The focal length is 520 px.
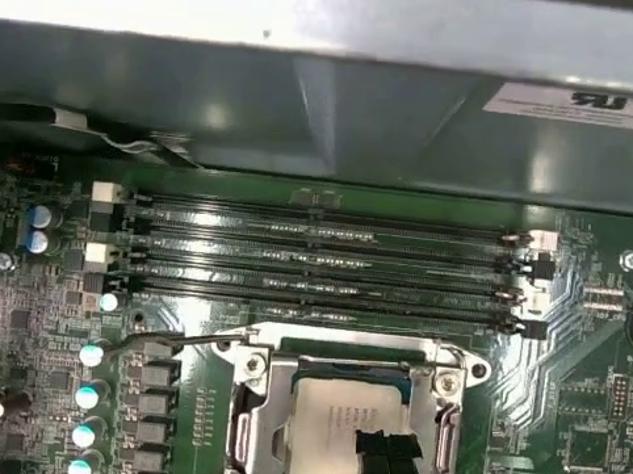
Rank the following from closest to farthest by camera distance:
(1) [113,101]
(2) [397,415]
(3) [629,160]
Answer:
(3) [629,160] → (1) [113,101] → (2) [397,415]

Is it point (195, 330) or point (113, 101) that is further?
point (195, 330)

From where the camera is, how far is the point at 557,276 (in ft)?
0.619

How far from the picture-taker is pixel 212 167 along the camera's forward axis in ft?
0.650

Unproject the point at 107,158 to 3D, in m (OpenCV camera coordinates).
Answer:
(-0.077, -0.029, 0.198)

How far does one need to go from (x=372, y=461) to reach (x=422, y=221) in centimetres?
8.8

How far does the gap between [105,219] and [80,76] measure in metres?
0.071

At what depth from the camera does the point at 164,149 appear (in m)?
0.186

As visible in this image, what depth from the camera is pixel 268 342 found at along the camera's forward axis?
0.192m

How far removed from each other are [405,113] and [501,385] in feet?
0.432

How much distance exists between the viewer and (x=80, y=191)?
0.652 ft

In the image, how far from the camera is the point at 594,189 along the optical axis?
154 millimetres

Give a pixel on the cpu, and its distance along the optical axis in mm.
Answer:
[338, 409], 184 mm

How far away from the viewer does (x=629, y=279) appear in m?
0.187

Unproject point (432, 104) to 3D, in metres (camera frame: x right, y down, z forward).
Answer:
(0.020, -0.023, 0.090)

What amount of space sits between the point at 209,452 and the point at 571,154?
6.33 inches

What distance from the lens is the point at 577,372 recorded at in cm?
18.8

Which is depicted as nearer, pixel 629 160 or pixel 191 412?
pixel 629 160
